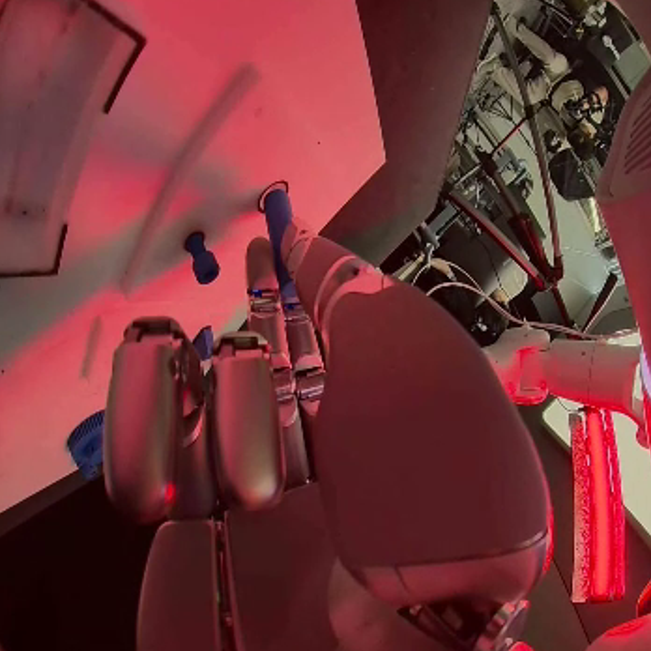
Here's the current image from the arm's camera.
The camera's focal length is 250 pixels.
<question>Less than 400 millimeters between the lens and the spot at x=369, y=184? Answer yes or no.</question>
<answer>Yes</answer>
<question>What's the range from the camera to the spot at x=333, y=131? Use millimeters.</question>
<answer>Approximately 141 millimeters</answer>
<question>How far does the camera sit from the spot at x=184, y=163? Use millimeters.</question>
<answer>Approximately 89 millimeters</answer>
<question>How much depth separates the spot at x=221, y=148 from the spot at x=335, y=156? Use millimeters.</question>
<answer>Approximately 67 millimeters</answer>
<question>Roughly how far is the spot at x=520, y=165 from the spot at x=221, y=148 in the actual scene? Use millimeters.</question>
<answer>Approximately 1568 millimeters</answer>
